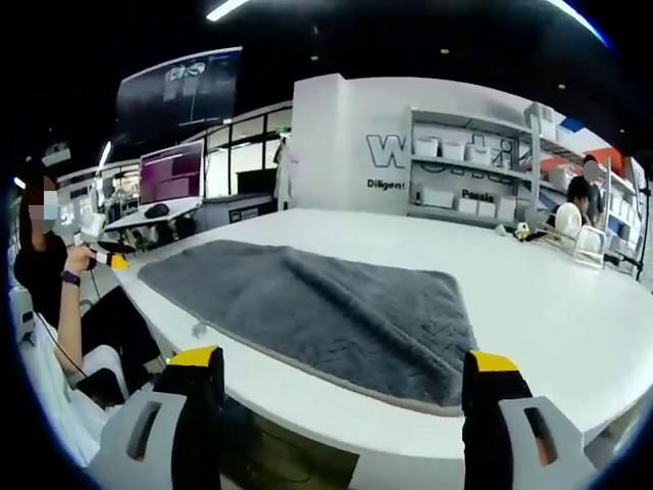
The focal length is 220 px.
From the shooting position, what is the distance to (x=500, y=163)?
2.126m

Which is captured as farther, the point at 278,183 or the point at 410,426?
the point at 278,183

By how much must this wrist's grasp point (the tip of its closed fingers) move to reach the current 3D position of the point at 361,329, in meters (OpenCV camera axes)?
(0.018, 0.040, 0.136)

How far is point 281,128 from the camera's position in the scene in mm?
3478

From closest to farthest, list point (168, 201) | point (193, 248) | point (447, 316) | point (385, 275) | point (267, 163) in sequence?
point (447, 316), point (385, 275), point (193, 248), point (168, 201), point (267, 163)

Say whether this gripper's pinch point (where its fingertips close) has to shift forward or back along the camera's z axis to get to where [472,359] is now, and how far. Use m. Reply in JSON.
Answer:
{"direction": "back", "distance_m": 0.045}

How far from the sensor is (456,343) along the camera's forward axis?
22.7cm

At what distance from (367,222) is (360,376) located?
2.836 ft

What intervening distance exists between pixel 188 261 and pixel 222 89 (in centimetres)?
63.5

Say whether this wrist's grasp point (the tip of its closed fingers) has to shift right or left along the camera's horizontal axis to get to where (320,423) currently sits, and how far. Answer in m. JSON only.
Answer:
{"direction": "left", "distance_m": 0.027}

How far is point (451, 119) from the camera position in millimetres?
1953

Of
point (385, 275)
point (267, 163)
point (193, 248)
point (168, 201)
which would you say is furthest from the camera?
point (267, 163)

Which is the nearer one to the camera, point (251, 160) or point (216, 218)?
point (216, 218)

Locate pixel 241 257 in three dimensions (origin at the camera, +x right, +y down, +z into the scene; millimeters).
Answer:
(-232, 7, 477)

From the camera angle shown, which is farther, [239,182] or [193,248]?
[239,182]

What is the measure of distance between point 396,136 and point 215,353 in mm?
3072

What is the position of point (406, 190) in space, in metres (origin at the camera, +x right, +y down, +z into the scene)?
(0.908, -0.867, 2.726)

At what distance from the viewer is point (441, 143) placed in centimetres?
204.1

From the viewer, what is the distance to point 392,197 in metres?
2.827

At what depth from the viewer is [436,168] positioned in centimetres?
247.8

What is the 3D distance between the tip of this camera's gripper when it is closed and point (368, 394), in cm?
9.3

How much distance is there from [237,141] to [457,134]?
4279mm

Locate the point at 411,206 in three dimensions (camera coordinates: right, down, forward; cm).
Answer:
(83.2, -55.1, 234.3)

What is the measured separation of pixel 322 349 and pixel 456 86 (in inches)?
134.68

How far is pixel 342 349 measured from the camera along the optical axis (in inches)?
9.11

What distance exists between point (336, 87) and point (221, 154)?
3.237 metres

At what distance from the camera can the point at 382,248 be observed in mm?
609
